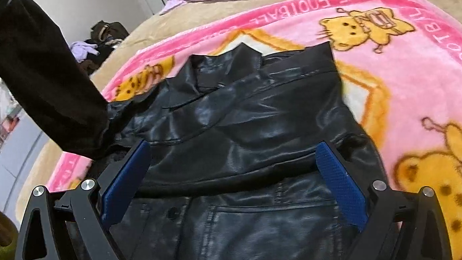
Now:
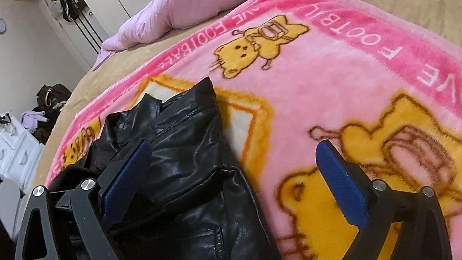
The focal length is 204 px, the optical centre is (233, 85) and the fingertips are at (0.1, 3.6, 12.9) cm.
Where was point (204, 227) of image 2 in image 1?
[319, 197]
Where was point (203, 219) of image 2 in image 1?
[319, 187]
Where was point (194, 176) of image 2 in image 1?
[317, 137]
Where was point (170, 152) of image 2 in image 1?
[287, 106]
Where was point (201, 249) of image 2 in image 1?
[314, 222]
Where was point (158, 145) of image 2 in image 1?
[272, 96]
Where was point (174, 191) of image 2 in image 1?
[291, 150]
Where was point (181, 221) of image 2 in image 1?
[290, 187]
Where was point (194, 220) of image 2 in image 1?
[308, 186]
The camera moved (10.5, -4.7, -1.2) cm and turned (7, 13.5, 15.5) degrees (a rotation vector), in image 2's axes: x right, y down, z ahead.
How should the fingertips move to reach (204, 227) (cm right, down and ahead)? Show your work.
In image 1: (319, 197)
Lens distortion: too large to triangulate
Depth ≈ 17.7 cm
Right of the camera ≈ -3.1 cm
Down from the camera ≈ 15.2 cm
From the fingertips = (right, down, depth) - fingertips = (-3.1, 15.2, 17.7) - (0.1, 3.6, 12.9) = (-3.2, 11.6, 4.8) cm
Would closing now pinch that exact spot? no
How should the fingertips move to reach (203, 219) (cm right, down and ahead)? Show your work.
In image 1: (319, 187)
Lens distortion: too large to triangulate
Depth ≈ 18.7 cm
Right of the camera ≈ -3.3 cm
Down from the camera ≈ 14.8 cm
From the fingertips = (right, down, depth) - fingertips = (-3.3, 14.8, 18.7) - (0.1, 3.6, 12.9) = (-3.4, 11.2, 5.8) cm
Would closing now pinch that exact spot? no
